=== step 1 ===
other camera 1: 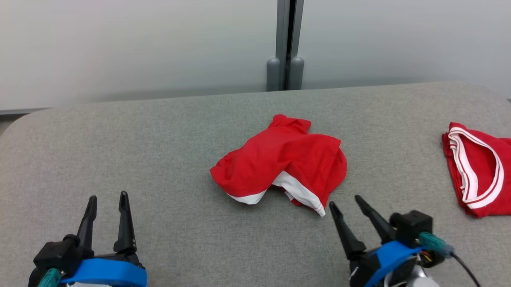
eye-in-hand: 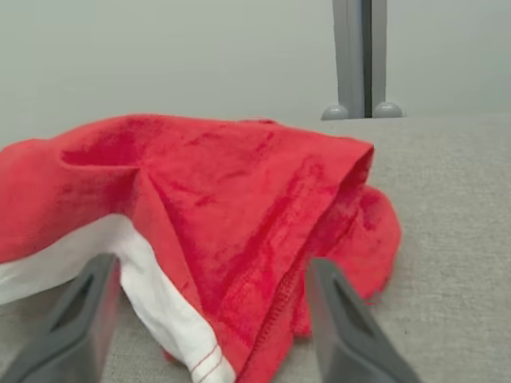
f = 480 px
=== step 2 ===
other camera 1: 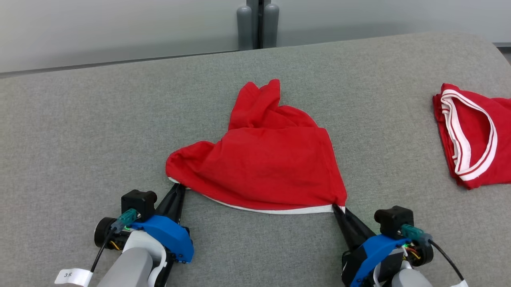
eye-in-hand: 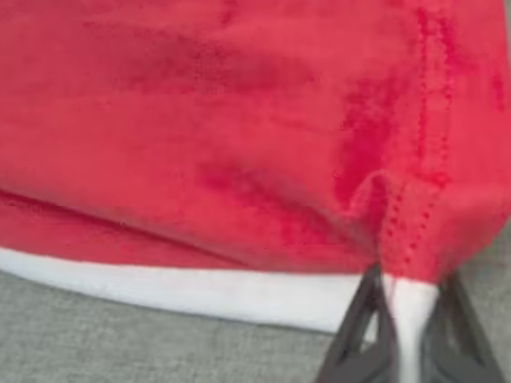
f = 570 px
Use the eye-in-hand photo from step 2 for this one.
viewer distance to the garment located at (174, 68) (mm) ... 129
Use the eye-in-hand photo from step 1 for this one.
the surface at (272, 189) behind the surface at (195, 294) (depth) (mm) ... 40
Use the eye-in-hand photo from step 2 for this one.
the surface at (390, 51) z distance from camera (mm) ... 112
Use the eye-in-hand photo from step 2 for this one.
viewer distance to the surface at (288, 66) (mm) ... 116
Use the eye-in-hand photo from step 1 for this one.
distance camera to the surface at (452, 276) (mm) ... 230
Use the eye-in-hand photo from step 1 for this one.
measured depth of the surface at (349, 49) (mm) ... 659
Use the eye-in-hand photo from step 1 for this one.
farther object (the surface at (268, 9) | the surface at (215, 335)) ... surface at (268, 9)
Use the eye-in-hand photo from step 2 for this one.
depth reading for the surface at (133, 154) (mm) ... 131
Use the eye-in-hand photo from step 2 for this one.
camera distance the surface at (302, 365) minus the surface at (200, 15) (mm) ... -22
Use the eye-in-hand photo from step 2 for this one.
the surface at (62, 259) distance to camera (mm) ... 144
